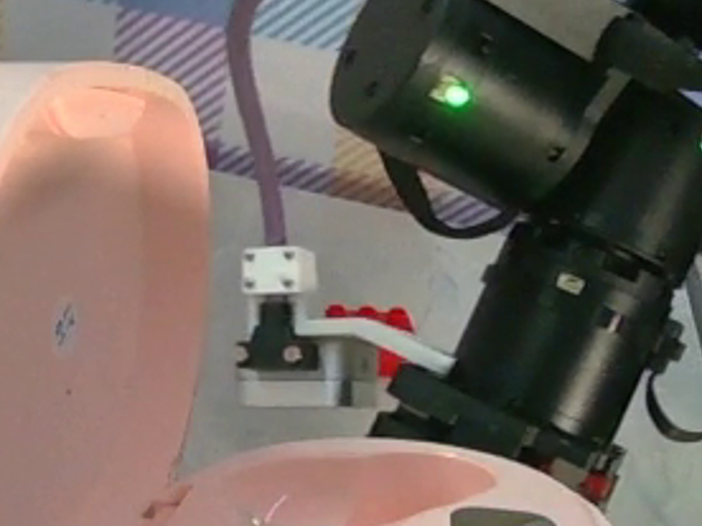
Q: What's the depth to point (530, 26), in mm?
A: Around 265 mm.
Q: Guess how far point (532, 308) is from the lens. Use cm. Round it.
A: Depth: 30 cm.
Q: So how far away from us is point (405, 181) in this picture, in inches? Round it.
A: Around 12 in.
